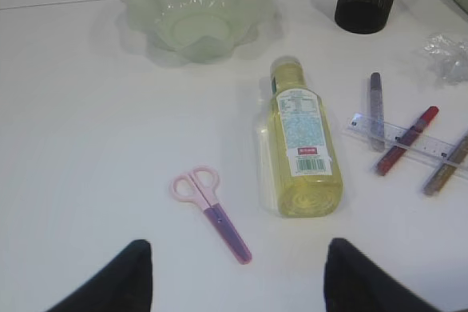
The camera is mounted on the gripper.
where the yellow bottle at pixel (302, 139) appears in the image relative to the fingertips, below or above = above
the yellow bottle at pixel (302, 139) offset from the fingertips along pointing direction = 26.7cm
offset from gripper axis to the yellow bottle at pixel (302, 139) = 6.5cm to the right, 4.5cm down
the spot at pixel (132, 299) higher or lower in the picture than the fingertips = lower
